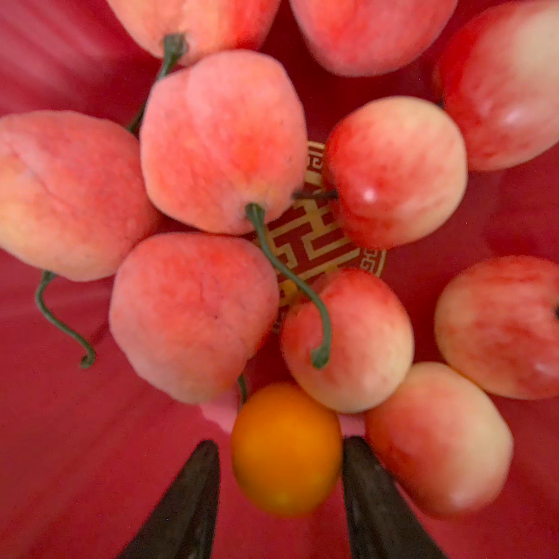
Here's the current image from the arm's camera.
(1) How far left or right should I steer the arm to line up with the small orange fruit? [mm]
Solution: 1 mm to the right
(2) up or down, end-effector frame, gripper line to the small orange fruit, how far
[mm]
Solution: 21 mm up
